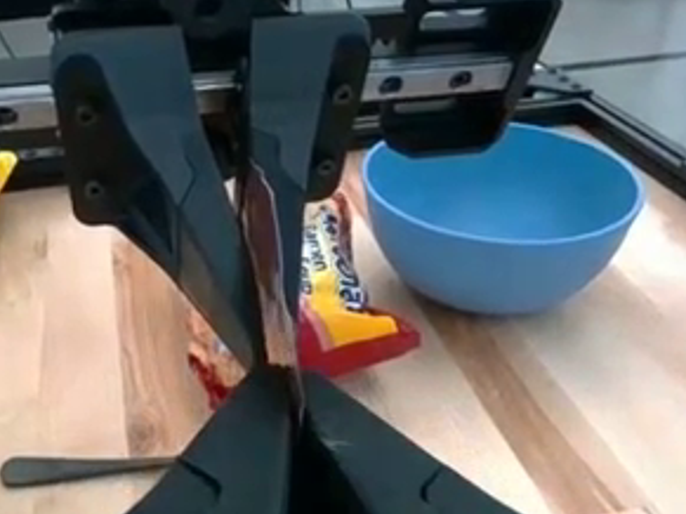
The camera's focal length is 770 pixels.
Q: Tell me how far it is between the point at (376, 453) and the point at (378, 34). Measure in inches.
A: ~6.0 inches
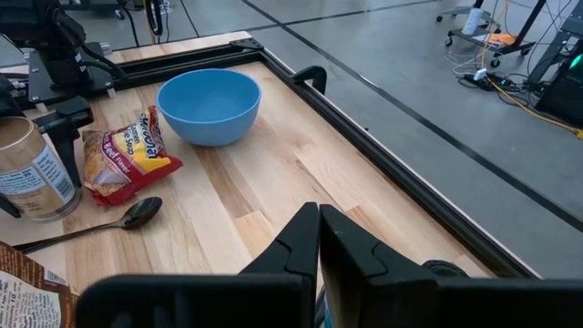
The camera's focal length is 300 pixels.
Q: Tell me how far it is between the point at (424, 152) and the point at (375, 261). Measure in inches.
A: ~79.1 inches
